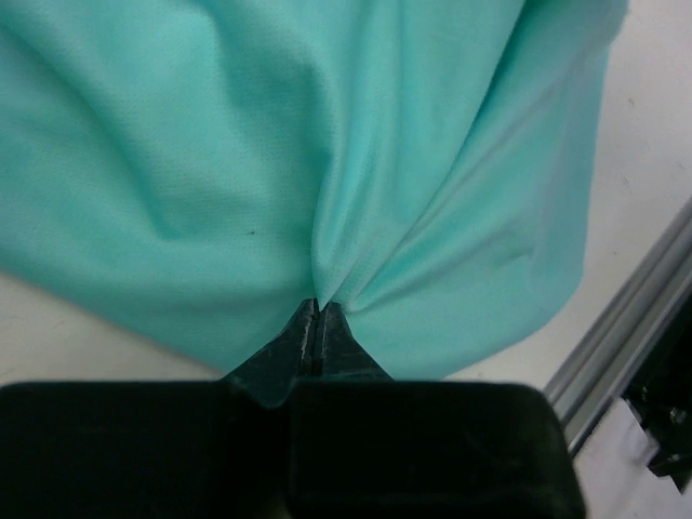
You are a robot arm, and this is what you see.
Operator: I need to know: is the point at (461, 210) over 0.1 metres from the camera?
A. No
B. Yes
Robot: B
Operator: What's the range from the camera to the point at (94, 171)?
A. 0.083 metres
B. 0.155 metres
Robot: B
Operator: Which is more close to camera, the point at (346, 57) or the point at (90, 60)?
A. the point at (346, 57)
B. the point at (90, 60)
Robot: B
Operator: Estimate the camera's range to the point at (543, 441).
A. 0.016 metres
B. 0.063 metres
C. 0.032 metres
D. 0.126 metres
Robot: C
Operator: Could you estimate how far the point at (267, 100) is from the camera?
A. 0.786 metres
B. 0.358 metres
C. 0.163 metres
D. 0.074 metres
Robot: C
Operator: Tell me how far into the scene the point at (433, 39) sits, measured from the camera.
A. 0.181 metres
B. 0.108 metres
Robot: A
